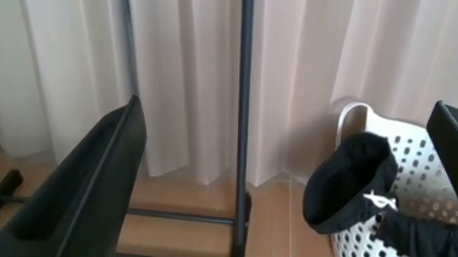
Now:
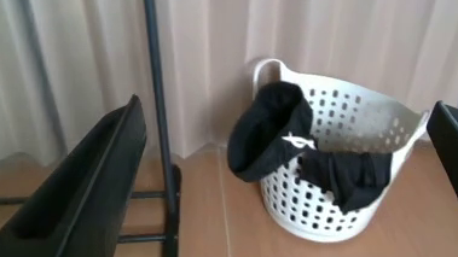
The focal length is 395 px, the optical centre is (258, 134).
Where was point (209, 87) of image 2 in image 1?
[290, 119]
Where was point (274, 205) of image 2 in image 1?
[343, 255]
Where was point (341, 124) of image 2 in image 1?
[424, 176]
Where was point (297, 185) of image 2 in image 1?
[372, 241]
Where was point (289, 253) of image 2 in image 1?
out of view
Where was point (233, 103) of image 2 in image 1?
[313, 138]
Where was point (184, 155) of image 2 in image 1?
[256, 183]
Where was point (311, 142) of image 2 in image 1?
[392, 202]
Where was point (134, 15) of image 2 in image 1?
[227, 44]
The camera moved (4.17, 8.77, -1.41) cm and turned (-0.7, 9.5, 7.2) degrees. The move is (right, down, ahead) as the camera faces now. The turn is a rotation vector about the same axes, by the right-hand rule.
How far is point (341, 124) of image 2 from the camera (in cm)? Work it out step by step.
Match in image 1: (424, 176)
Lens distortion: small
With the camera's turn undone = (424, 176) rotated by (0.7, -9.5, -7.2) degrees = (355, 153)
Disparity in y = 153 - 124 = 29 px
Pixels from centre = 153 - 134 = 19 px
Depth = (focal length · move down - pixels from centre · move ahead) / disparity = (395 · 8.77 - 19 · (-1.41)) / 29 = (3464.15 - (-26.79)) / 29 = 3490.94 / 29 = 120.4 cm
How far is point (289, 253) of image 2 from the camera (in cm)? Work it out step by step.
Match in image 1: out of view, so can't triangulate
Depth by eye ≈ 103.3 cm
